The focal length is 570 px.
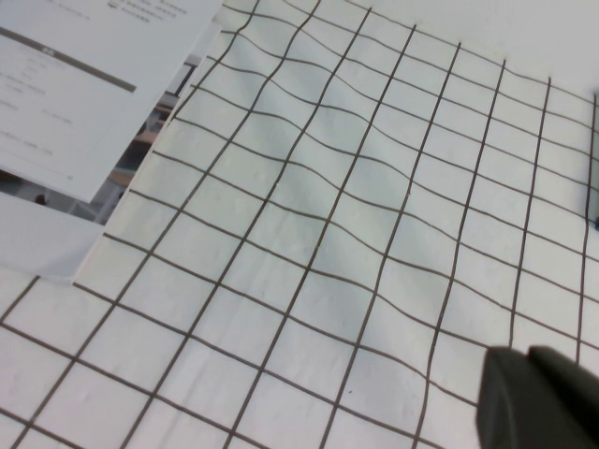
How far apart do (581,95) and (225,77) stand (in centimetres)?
35.1

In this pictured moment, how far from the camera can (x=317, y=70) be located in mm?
502

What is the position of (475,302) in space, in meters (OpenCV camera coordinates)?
(0.125, 0.046, 0.399)

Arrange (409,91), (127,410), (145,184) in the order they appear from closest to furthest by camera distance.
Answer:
(127,410) → (145,184) → (409,91)

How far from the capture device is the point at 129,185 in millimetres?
389

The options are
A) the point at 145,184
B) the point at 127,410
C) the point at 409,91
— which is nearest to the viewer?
the point at 127,410

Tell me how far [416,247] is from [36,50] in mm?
318

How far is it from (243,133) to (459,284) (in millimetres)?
198

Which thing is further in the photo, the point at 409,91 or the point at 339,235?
the point at 409,91

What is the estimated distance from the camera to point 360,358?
355 millimetres

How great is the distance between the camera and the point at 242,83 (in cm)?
47.3

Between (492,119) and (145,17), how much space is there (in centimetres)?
31.6

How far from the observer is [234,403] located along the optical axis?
324mm

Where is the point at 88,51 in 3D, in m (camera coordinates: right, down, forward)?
(-0.162, -0.143, 0.442)

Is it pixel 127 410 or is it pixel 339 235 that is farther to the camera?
pixel 339 235

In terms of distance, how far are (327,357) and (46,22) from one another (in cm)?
33.7

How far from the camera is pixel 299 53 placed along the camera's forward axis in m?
0.510

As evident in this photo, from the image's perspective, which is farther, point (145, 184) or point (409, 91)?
point (409, 91)

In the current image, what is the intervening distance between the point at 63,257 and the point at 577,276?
364mm

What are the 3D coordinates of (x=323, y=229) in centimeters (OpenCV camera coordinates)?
(1.8, -0.5, 40.5)

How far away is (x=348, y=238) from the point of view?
40.6 centimetres

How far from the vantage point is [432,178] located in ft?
1.506

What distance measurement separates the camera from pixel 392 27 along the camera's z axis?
561mm
